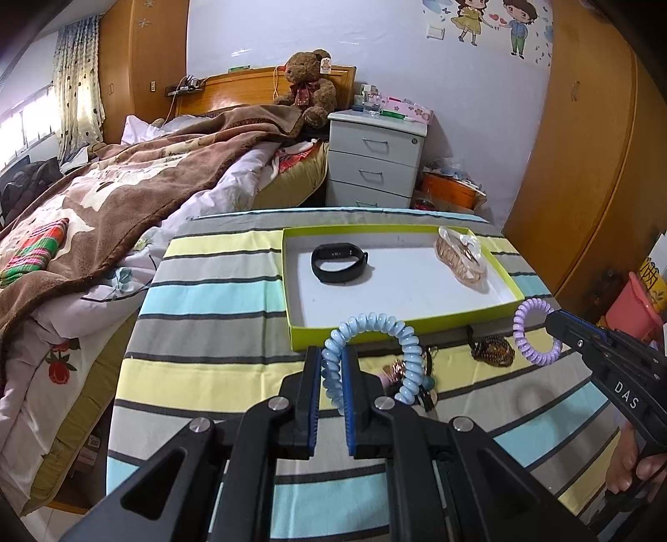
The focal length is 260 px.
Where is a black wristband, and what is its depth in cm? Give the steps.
Position in the image: (337, 251)
Endpoints: (311, 263), (366, 263)
Size in pixels = 366 - 311 = 55 px
Real size ≈ 6.5 cm
Distance from the camera = focal length × real size / size in pixels = 260 × 6.5 / 55 = 30.7 cm
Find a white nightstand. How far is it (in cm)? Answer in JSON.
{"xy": [374, 151], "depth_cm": 90.9}
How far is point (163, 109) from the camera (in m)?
1.28
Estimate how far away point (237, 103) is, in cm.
129.9
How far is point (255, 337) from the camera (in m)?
0.23
